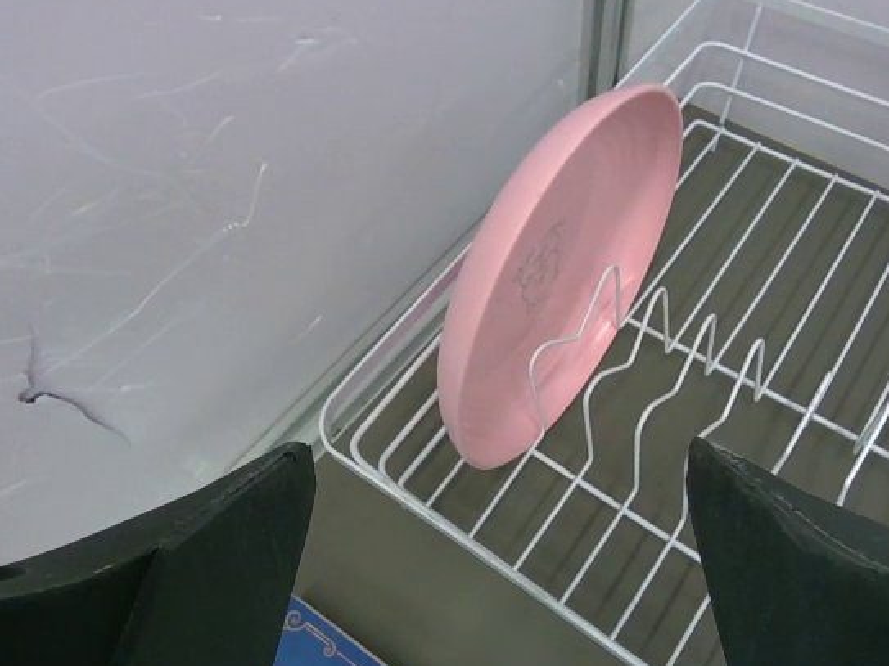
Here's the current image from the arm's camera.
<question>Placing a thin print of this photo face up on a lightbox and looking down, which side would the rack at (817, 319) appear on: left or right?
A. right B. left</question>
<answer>A</answer>
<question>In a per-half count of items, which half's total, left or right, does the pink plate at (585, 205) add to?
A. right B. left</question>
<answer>A</answer>
